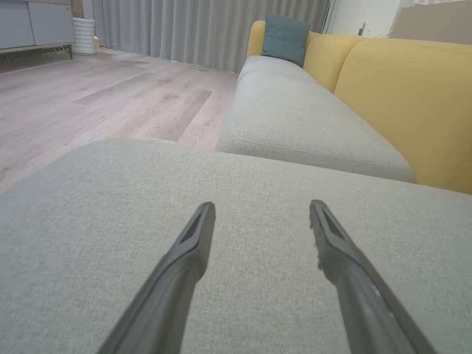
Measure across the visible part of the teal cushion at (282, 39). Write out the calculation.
True size ≈ 43.4 cm
Edges: (264, 36), (305, 43)
Apparent size = sqrt((305 - 264)^2 + (43 - 36)^2) = 42 px
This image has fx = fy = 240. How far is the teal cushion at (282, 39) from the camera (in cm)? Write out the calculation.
Distance = focal length * true size / apparent size = 240 * 43.4 / 42 = 248.0 cm
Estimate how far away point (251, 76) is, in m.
1.331
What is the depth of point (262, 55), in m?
2.500
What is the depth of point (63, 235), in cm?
22.9
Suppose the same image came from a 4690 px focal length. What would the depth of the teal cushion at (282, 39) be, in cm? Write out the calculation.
Distance = focal length * true size / apparent size = 4690 * 43.4 / 42 = 4846.3 cm
